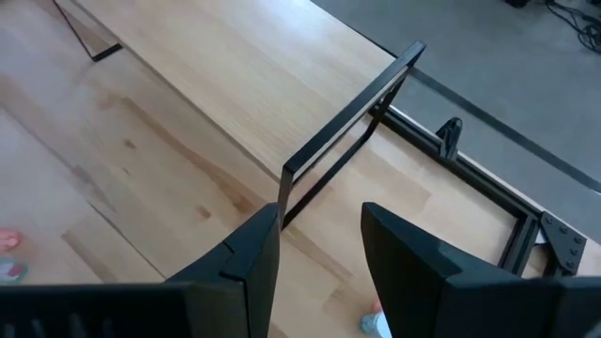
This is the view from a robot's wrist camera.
Question: Estimate the distance from the camera to the spot at (84, 154). Report lengths in inches. A rough figure will do. Number only.
Answer: 16

Question: distance camera the spot at (593, 145)
Report lengths in inches. A rough figure will do. Number only.
Answer: 63

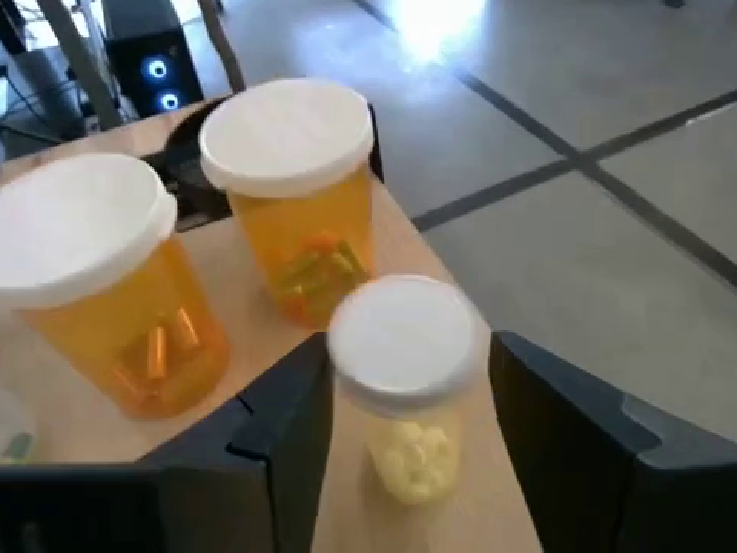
Question: Estimate the distance from the camera to the spot at (290, 26). Report lengths in inches. A rough figure will do. Number only.
Answer: 111

Question: distance camera the spot at (502, 498)
Report lengths in inches. A rough figure will do. Number only.
Answer: 5

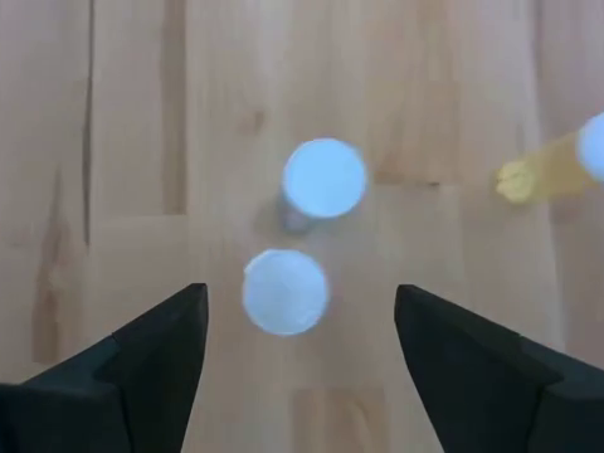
Question: Estimate the distance from the camera to the spot at (212, 101). Report lengths in inches. A rough figure will do. Number only.
Answer: 7

Question: distance camera the spot at (268, 257)
Report lengths in inches. A rough figure will do. Number only.
Answer: 5

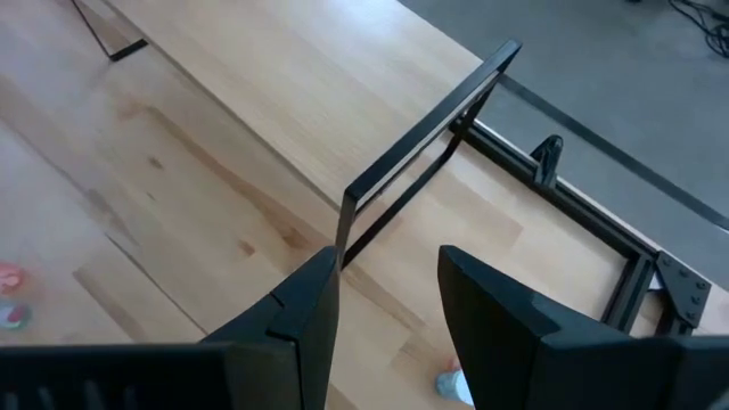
Question: Estimate the distance from the camera to the spot at (450, 283). Report lengths in inches. A rough figure will do. Number only.
Answer: 4

Question: distance camera the spot at (160, 228)
Report lengths in inches. A rough figure will do. Number only.
Answer: 15

